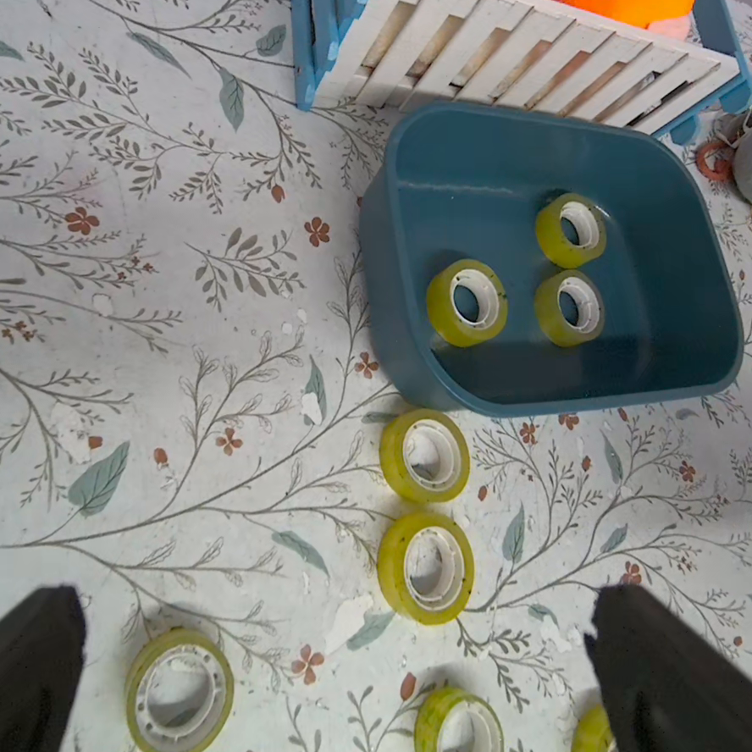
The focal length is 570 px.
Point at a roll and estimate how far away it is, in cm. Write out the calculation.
Location: (423, 452)
Edge pixels: (380, 459), (468, 453)
Size in the image = √((468 − 380)² + (459 − 453)²) = 88 px
True size ≈ 5.1 cm
Depth = focal length × true size / size in the image = 570 × 5.1 / 88 = 33.0 cm
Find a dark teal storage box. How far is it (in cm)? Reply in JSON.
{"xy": [474, 166], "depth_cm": 38.2}
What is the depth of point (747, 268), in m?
0.516
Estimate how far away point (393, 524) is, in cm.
30.5
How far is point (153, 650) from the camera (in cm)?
23.4
